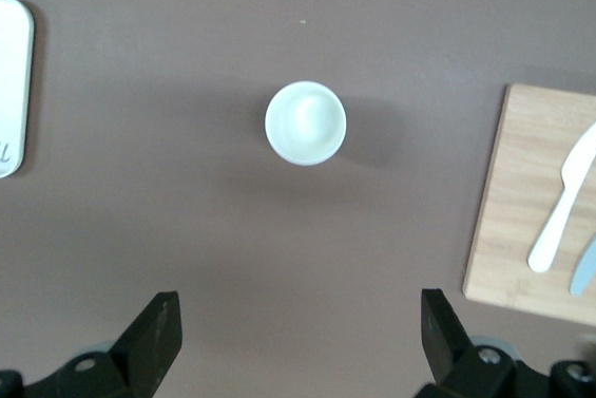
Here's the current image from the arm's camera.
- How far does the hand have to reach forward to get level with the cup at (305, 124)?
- 268 mm
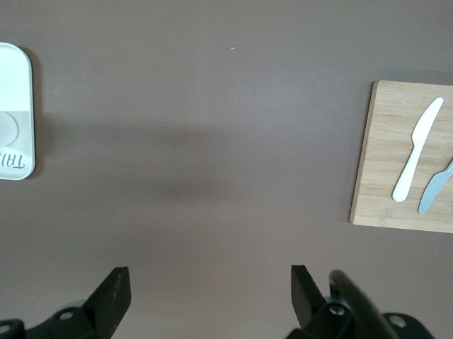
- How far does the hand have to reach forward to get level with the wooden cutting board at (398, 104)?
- 276 mm
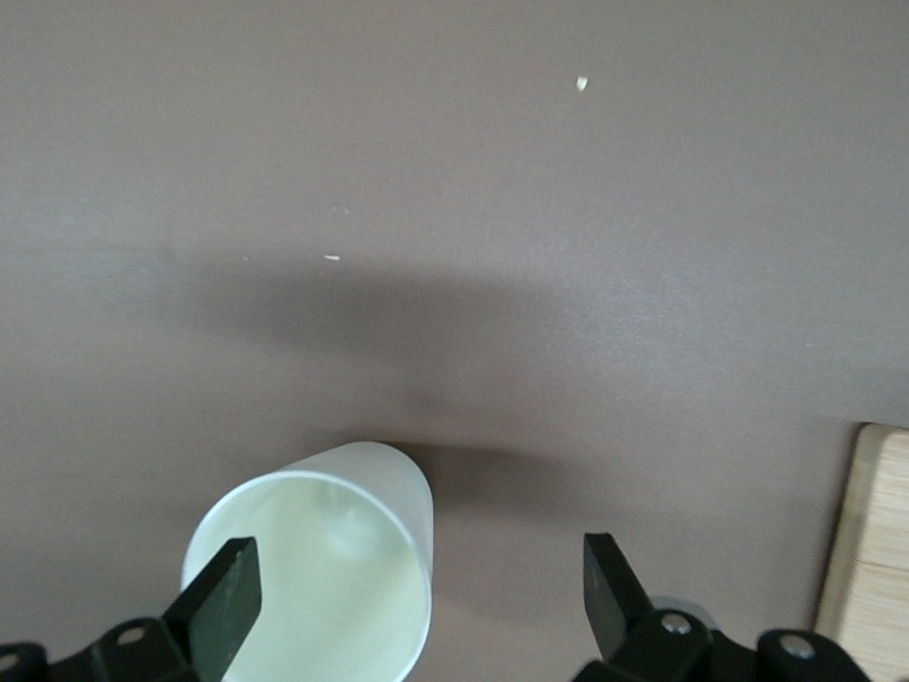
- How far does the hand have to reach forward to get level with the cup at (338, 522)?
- 77 mm
